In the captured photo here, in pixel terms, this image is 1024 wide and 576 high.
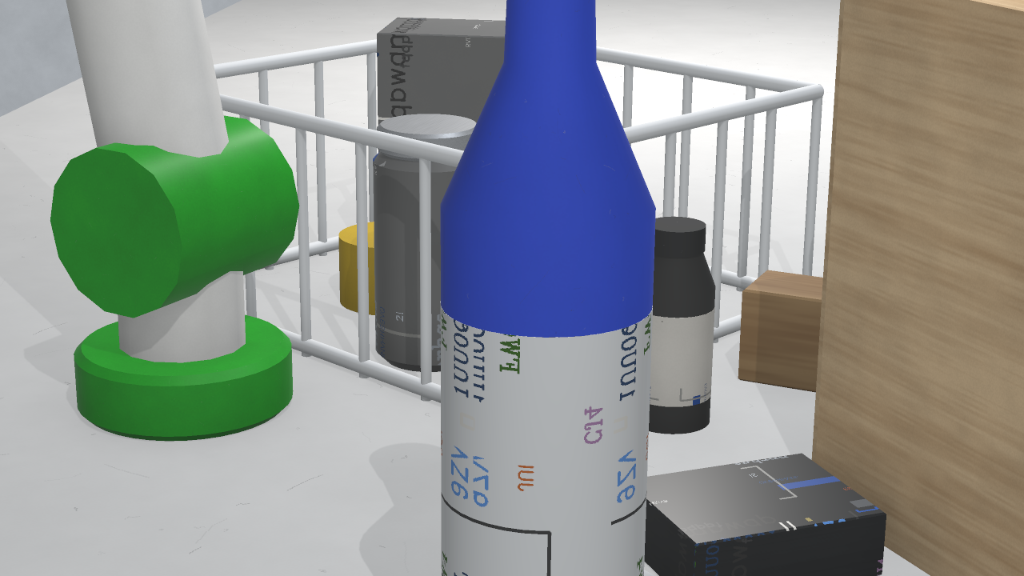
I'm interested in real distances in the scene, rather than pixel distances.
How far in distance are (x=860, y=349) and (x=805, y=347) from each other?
7.11 inches

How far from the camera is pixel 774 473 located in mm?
813

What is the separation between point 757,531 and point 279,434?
28.3 cm

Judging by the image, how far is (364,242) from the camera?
0.987m

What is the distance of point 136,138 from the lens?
35.39 inches

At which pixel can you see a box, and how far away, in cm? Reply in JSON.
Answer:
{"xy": [761, 522], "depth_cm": 76.3}

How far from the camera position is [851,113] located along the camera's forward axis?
2.602ft

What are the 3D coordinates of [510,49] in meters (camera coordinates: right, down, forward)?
(-0.001, -0.081, 0.619)

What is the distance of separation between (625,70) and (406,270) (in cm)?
27.3

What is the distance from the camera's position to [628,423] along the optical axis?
64.1cm

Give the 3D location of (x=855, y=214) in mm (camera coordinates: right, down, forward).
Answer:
(151, -32, 800)

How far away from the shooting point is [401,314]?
3.306 ft

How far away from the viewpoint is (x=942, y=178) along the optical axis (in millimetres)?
743

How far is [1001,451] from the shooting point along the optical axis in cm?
73.1

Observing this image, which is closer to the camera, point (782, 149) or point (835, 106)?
point (835, 106)

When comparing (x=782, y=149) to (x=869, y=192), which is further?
(x=782, y=149)

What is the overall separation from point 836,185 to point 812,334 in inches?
7.49

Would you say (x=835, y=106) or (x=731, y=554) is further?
(x=835, y=106)
